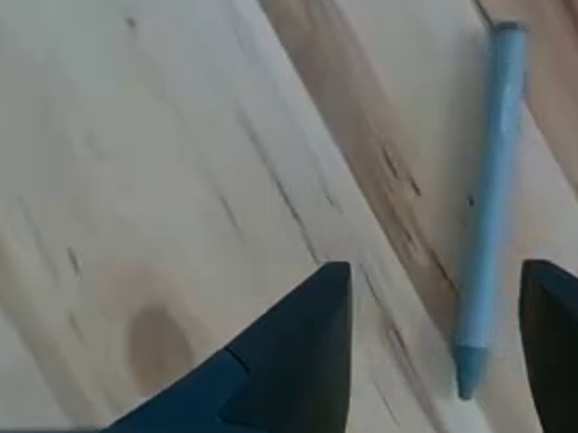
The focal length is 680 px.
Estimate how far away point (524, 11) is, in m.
0.16
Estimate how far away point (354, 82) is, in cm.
16.6
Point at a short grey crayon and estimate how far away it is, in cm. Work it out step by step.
Position in the image: (482, 203)
Endpoints: (465, 398), (513, 21)
Span in the image = √((513 - 465)² + (398 - 21)²) = 380 px
Actual span ≈ 9.0 cm
Distance = focal length × actual span / span in the image = 680 × 9.0 / 380 = 16.1 cm
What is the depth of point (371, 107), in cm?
16.6
